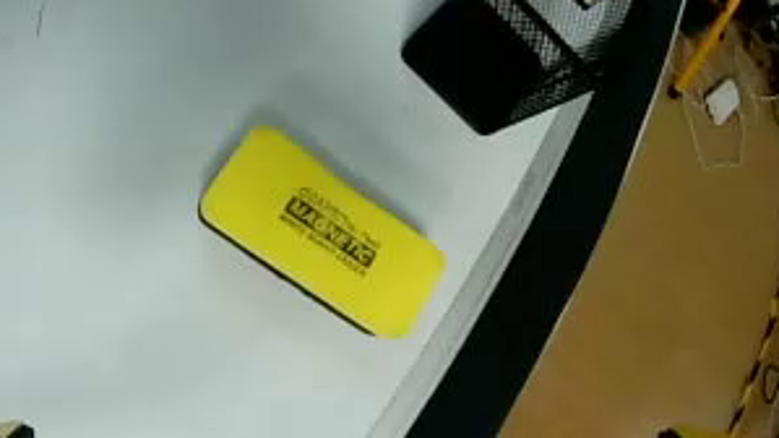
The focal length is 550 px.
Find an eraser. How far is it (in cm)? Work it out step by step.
Position in the image: (321, 225)
Edges: (221, 163), (428, 304)
Size in the image = sqrt((428 - 221)**2 + (304 - 163)**2) = 250 px
Real size ~ 11.3 cm
Distance from the camera = focal length * real size / size in the image = 550 * 11.3 / 250 = 24.9 cm
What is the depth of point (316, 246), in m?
0.238
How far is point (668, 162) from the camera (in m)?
1.467
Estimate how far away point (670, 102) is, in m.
1.516
